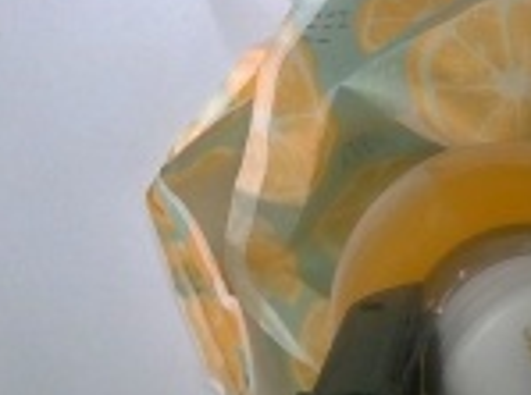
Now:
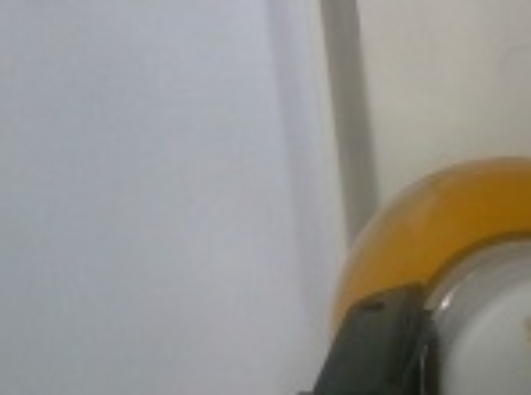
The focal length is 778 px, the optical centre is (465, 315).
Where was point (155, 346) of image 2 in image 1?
[22, 16]
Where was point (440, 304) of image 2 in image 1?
moved
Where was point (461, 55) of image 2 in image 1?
out of view
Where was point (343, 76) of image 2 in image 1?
out of view
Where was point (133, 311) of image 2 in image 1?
out of view
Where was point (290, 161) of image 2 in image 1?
out of view
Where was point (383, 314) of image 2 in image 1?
on the gripper
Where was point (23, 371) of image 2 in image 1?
out of view
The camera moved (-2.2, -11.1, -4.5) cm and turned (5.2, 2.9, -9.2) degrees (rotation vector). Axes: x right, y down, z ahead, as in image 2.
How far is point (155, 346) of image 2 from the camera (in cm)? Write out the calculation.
Same point in image 1: (22, 16)
Lens distortion: small
Without the rotation = (22, 16) rotated by (-5.2, -2.9, 9.2) degrees = (33, 18)
Parallax in y = 18 - 346 = -328 px
Pixels from centre = 18 - 315 = -297 px
Depth = (focal length · move down - pixels from centre · move ahead) / parallax = (778 · (-11.1) - (-297) · (-4.5)) / (-328) = (-8635.8 - 1336.5) / (-328) = -9972.3 / (-328) = 30.4 cm
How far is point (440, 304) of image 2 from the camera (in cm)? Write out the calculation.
Same point in image 1: it moved, so can't triangulate
Depth ≈ 10.3 cm
